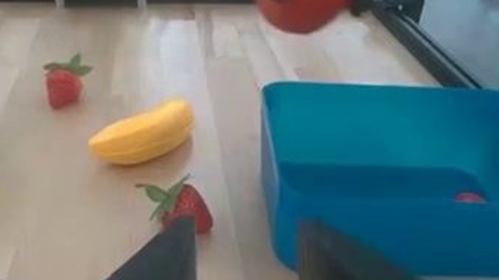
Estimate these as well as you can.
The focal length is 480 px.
the round red toy at 315,0 from gripper fingertips (cm)	16
